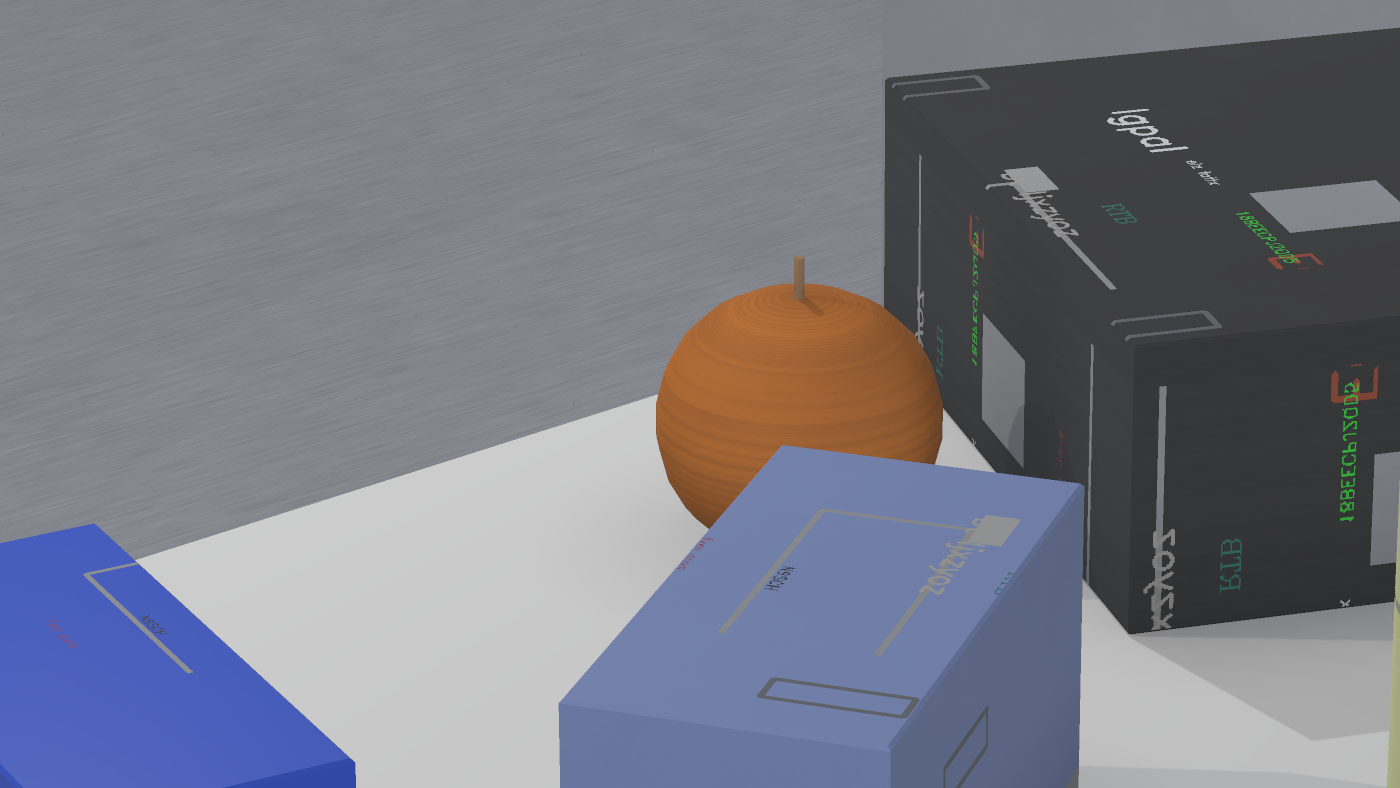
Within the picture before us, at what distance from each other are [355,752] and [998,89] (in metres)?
0.290

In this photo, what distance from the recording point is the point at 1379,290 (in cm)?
133.1

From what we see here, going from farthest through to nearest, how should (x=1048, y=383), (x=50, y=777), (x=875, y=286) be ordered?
(x=875, y=286)
(x=1048, y=383)
(x=50, y=777)

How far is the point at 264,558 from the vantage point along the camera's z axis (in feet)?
4.504

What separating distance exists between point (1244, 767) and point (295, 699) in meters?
0.216

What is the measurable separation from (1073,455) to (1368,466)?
7.1 cm

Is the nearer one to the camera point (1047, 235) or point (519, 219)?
point (1047, 235)

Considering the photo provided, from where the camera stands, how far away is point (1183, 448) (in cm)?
131.4

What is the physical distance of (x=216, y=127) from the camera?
13.429 feet

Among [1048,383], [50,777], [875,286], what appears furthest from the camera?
[875,286]

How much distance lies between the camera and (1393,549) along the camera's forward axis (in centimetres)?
133.9

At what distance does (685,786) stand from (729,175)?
2.882m

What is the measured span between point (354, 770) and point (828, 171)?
2910mm

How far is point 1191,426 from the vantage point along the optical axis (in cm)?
131.2

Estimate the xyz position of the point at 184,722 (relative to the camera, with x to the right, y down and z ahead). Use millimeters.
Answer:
(-101, 64, 1117)

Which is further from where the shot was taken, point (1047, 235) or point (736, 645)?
point (1047, 235)

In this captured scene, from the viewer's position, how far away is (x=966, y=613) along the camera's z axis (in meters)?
1.159

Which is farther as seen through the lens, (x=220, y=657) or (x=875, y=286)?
(x=875, y=286)

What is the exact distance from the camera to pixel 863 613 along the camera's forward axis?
1.160 meters

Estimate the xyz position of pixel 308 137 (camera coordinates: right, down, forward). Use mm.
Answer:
(-279, -183, 4072)

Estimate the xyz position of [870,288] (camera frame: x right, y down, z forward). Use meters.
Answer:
(0.113, -0.070, 3.791)

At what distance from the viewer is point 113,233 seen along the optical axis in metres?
3.897
